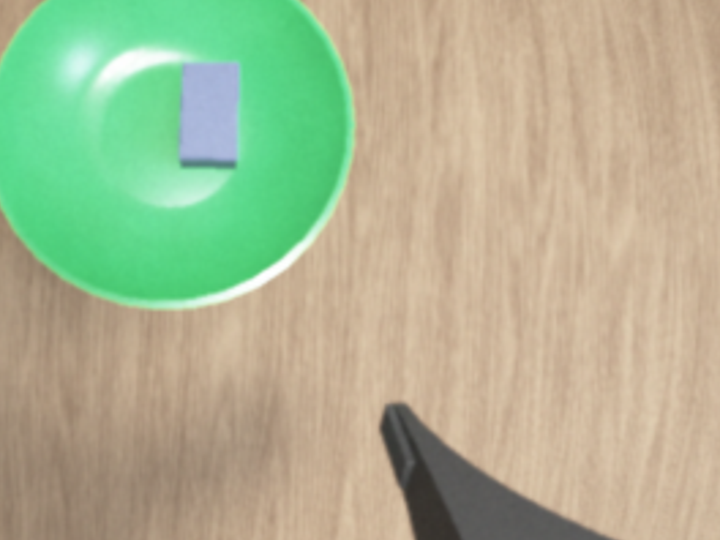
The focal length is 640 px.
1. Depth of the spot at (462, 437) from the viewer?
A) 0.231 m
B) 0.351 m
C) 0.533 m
B
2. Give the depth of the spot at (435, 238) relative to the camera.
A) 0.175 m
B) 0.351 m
B
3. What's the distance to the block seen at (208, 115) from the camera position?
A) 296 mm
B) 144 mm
A
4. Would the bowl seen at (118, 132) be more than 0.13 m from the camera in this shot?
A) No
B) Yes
B
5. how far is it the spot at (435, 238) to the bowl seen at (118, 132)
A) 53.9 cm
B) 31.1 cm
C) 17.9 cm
C
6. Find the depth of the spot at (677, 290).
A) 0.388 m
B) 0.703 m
A
